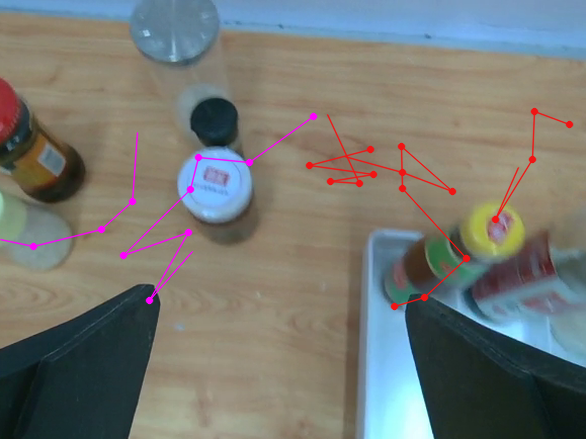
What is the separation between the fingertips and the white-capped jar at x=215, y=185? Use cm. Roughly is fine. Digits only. 23
